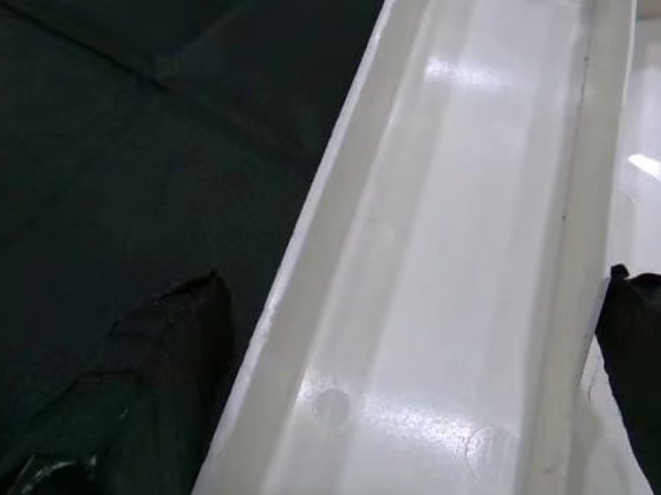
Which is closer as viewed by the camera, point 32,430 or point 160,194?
point 32,430

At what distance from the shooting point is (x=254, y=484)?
10.9cm

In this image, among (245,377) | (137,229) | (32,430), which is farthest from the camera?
(137,229)

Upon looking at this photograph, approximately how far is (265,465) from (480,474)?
4.9 centimetres

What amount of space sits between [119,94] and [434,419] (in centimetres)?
13.9

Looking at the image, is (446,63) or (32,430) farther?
(446,63)

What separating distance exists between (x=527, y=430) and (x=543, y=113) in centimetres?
9.8

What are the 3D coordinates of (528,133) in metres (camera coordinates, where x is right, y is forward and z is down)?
(0.061, 0.168, -0.035)

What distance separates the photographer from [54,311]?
0.147 meters

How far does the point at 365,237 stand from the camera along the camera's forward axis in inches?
5.67

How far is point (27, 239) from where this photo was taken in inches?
6.14

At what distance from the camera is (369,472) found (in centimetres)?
11.9

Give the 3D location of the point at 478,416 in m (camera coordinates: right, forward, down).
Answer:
(0.035, 0.130, 0.039)

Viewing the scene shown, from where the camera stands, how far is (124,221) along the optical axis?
0.161 metres

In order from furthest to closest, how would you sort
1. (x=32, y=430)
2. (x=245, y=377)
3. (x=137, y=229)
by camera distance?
(x=137, y=229)
(x=245, y=377)
(x=32, y=430)

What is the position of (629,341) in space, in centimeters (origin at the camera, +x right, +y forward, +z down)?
(4.8, 8.9, 1.5)

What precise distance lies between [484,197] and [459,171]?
11 millimetres

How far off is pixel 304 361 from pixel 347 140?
54 millimetres

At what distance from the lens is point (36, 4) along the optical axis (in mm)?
197

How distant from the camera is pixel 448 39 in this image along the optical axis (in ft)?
0.611

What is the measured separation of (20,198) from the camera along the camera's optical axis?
162 millimetres

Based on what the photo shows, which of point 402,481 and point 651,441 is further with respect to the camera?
point 402,481

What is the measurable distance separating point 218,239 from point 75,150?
0.052 m
